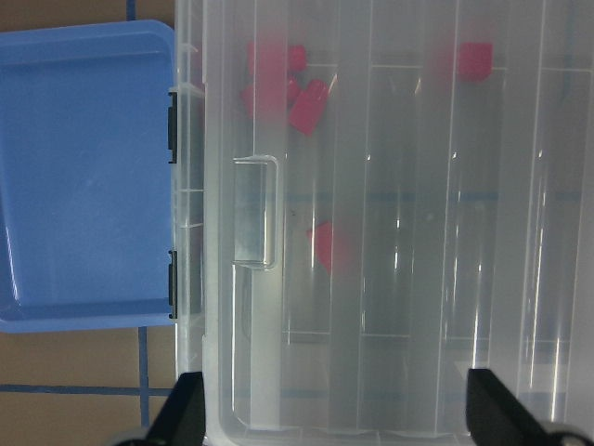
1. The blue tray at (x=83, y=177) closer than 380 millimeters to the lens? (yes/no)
No
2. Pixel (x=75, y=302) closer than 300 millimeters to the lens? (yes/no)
No
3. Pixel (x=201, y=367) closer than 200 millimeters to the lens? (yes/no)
No
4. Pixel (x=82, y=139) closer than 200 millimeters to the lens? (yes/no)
No
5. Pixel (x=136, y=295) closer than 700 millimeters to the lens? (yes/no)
Yes
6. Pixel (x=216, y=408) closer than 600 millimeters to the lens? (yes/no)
Yes
